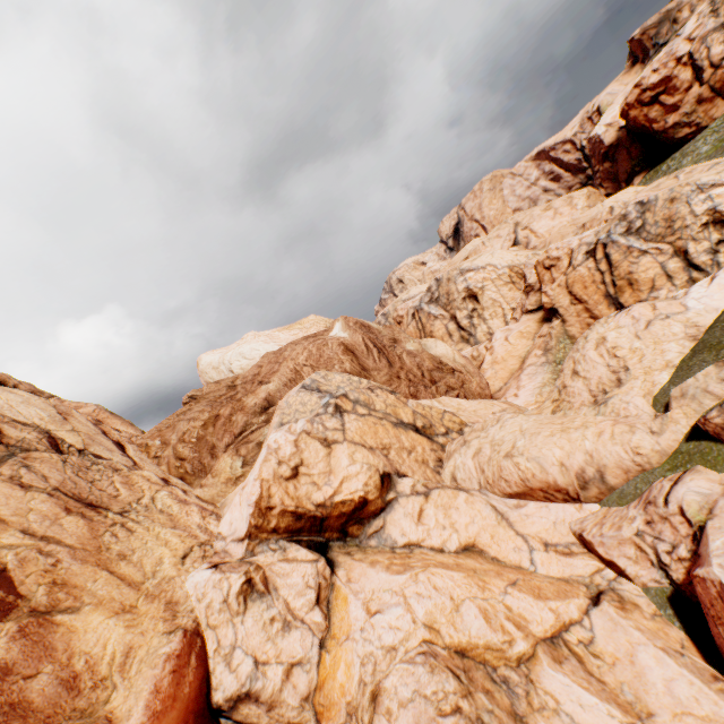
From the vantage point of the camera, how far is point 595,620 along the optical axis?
7.75 meters

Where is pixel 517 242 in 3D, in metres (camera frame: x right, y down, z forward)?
(25.83, -19.82, 60.12)

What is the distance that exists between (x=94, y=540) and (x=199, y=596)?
3.38 meters

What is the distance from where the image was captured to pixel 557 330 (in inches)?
1124

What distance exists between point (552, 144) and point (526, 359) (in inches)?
2863

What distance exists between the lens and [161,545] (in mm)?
11305

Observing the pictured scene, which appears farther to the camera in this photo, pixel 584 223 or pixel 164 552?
pixel 584 223

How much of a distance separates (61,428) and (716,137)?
227ft

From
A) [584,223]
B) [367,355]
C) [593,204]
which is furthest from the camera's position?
[593,204]

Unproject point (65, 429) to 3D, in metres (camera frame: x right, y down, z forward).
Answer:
(-13.04, 2.95, 15.89)

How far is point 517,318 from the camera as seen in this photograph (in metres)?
37.0

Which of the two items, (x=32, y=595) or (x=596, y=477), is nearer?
(x=32, y=595)

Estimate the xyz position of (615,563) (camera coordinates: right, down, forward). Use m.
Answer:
(5.94, 4.72, 8.46)

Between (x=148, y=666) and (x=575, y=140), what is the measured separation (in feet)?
319

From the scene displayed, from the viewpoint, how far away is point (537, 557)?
9.71 m

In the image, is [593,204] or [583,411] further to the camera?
[593,204]

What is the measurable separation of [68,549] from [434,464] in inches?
462

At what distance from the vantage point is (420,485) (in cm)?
1217

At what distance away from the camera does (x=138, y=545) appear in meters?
10.9

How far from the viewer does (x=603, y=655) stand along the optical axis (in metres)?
7.14

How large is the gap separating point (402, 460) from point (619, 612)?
730 cm

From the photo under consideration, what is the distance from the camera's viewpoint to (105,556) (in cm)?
1004

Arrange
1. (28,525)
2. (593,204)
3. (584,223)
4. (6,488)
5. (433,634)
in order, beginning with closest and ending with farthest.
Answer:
(433,634), (28,525), (6,488), (584,223), (593,204)
